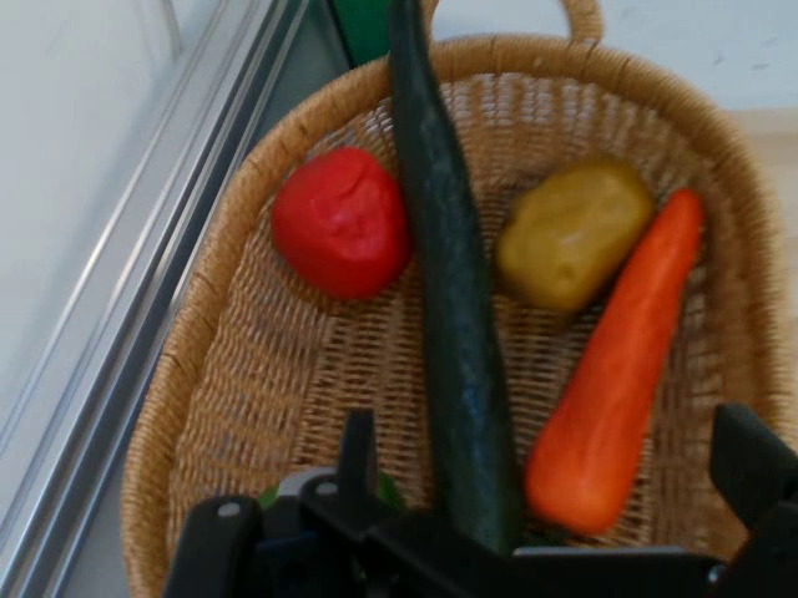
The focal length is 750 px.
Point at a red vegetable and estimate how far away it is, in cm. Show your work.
Location: (338, 222)
Edges: (295, 170), (393, 280)
Apparent size = √((393 - 295)² + (280 - 170)²) = 147 px
Physical size ≈ 7.6 cm
Distance = focal length · physical size / apparent size = 750 · 7.6 / 147 = 38.8 cm
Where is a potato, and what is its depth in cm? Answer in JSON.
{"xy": [574, 233], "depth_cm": 34.9}
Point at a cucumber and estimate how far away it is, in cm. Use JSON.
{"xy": [448, 310], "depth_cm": 33.7}
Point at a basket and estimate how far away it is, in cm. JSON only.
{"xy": [237, 375], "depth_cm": 37.6}
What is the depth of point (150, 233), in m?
0.48
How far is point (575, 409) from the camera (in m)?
0.32
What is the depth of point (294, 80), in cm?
57.9
